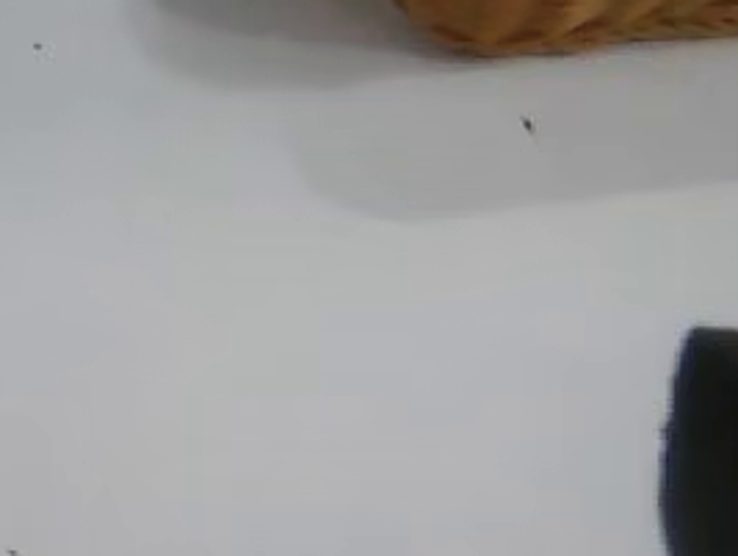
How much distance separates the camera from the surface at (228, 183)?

Roughly 40.7 cm from the viewpoint.

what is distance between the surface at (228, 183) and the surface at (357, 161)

That's roughly 3.9 cm.

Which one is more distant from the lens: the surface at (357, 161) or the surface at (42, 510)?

My answer is the surface at (357, 161).

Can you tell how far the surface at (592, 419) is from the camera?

It's 38.0 cm away.

